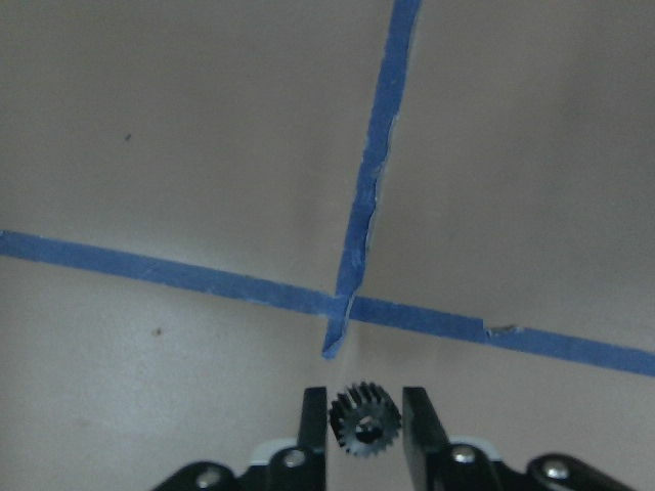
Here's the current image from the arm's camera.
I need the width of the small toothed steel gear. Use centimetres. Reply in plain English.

The real-world width of the small toothed steel gear is close to 2.2 centimeters.

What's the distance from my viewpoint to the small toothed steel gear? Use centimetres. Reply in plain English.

The camera sees the small toothed steel gear at a depth of 15.9 centimeters.

